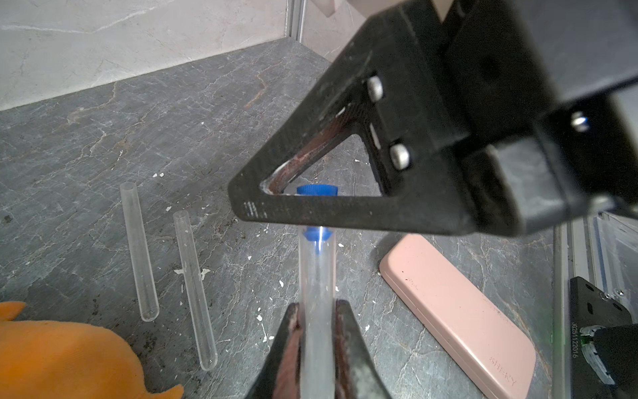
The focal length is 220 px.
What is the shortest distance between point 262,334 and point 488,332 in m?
0.229

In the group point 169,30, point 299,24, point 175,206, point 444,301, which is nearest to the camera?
point 444,301

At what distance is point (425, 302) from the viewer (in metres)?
0.241

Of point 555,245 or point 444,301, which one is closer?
point 444,301

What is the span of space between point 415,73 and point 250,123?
0.358 m

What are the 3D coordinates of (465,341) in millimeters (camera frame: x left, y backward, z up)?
(-145, -227, -131)

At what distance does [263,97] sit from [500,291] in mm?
472

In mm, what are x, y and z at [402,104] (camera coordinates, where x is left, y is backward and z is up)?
(-24, -63, 25)

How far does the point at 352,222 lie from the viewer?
7.1cm

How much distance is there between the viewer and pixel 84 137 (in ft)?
0.971

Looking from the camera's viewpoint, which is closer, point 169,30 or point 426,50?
point 426,50

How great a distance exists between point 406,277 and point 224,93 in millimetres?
407

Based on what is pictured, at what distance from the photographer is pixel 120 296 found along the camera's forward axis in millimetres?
213

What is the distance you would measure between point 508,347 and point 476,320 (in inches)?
1.34

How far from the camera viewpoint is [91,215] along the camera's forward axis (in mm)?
246

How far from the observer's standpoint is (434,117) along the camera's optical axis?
6.0 cm

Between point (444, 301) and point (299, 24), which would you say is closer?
point (444, 301)

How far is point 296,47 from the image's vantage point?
572 mm

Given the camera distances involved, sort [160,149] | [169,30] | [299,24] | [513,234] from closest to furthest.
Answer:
1. [513,234]
2. [160,149]
3. [169,30]
4. [299,24]

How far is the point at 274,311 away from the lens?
0.233m

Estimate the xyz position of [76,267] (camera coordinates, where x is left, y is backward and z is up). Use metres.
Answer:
(0.233, -0.218, -0.061)

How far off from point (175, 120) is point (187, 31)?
0.214m

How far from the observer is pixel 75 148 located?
0.933 ft
